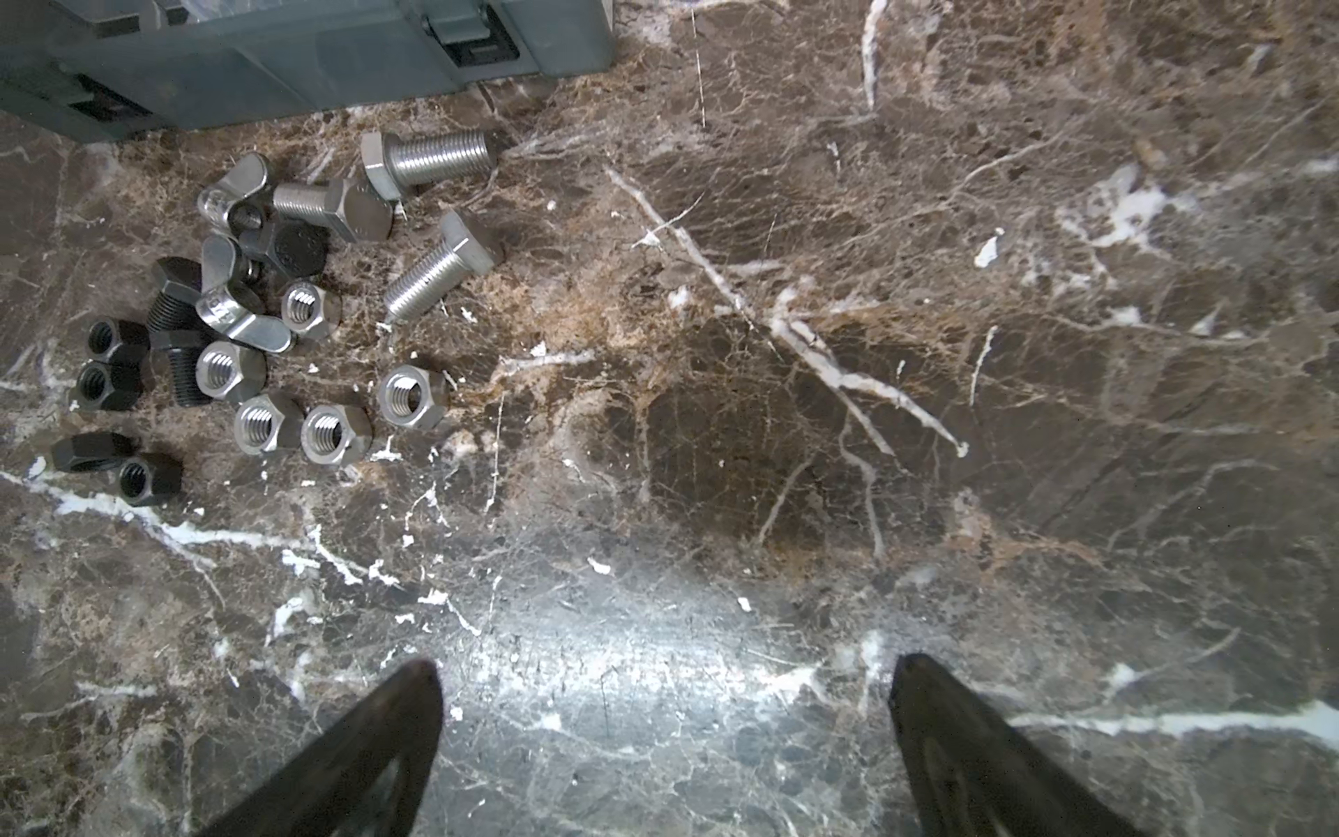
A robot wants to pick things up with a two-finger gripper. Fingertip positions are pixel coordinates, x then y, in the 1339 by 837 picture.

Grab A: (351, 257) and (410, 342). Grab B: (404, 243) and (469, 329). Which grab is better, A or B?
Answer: B

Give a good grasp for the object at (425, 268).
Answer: [[428, 241], [467, 315]]

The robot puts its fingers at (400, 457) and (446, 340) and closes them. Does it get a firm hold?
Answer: Yes

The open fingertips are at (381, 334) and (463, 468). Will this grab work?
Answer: Yes

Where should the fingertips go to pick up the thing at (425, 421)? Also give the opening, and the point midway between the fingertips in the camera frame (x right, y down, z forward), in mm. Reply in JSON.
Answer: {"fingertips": [[411, 456], [431, 342]], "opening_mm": 46, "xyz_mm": [-105, -7, 202]}

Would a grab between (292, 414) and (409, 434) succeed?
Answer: No

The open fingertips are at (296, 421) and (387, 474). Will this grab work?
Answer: No

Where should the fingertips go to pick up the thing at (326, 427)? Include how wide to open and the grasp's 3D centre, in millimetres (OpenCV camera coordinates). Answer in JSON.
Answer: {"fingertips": [[341, 493], [351, 380]], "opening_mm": 47, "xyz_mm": [-141, 9, 207]}

